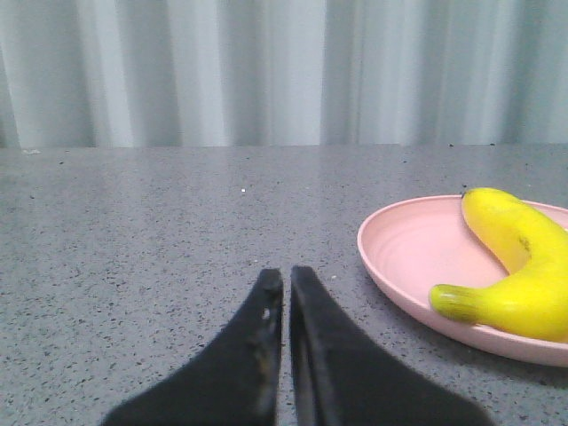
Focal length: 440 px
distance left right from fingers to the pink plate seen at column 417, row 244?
right 11.1 cm
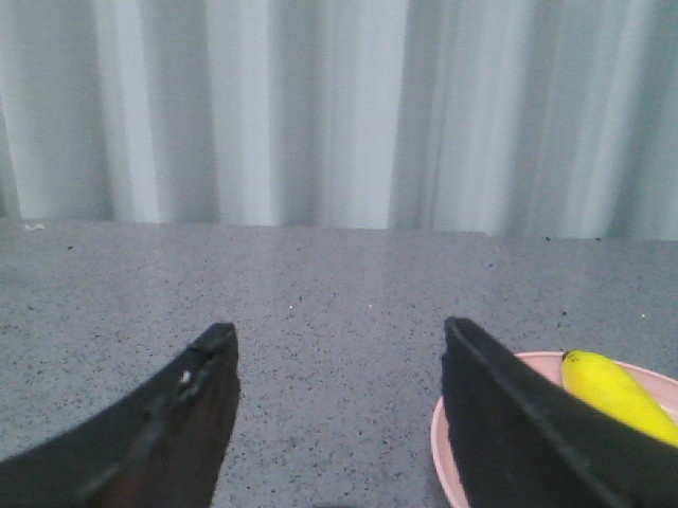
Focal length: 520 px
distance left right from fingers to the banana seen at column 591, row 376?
right 16.4 cm
